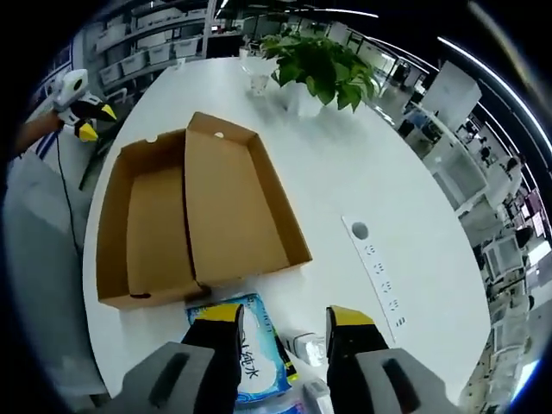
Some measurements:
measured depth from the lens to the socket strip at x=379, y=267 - 32.5 centimetres.
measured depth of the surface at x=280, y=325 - 24.1 centimetres.
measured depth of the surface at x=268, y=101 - 56.1 centimetres.
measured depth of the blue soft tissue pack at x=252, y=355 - 15.9 centimetres.
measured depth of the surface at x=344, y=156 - 47.5 centimetres.
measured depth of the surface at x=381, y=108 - 333.2 centimetres.
